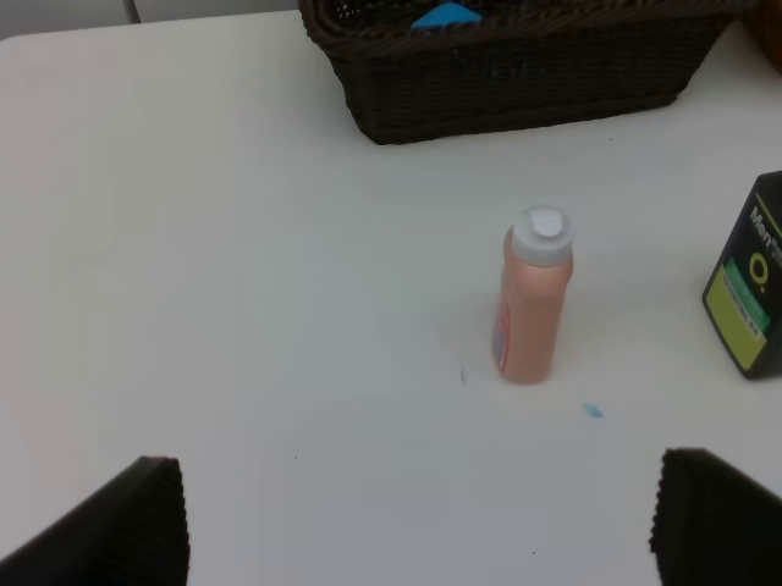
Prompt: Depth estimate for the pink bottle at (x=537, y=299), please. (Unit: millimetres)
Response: The camera sees the pink bottle at (x=537, y=299) at a depth of 357 mm.

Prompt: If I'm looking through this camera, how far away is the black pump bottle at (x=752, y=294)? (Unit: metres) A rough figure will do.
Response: In camera coordinates, the black pump bottle at (x=752, y=294) has a depth of 0.39 m.

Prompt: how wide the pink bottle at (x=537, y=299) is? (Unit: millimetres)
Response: The real-world width of the pink bottle at (x=537, y=299) is close to 32 mm.

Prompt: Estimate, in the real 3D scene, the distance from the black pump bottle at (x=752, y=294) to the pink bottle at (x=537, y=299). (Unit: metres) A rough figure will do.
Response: As the crow flies, the black pump bottle at (x=752, y=294) to the pink bottle at (x=537, y=299) is 0.12 m.

